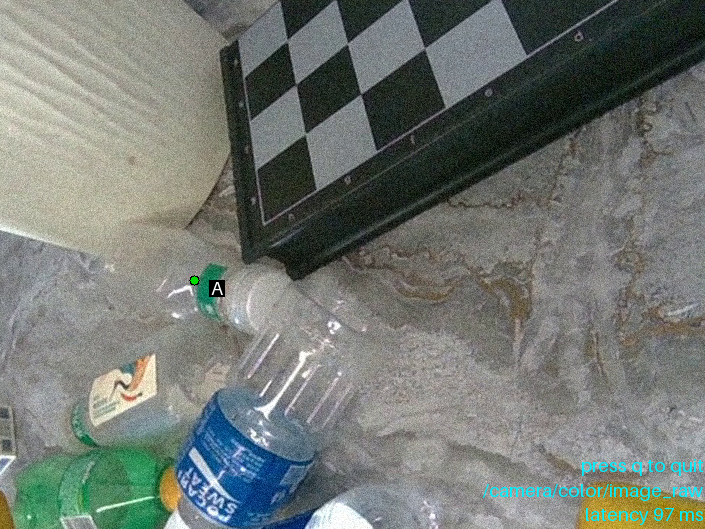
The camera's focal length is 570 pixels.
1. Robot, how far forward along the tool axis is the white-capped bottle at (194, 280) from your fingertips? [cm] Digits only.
25.1
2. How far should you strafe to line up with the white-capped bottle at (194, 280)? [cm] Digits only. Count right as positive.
-5.9
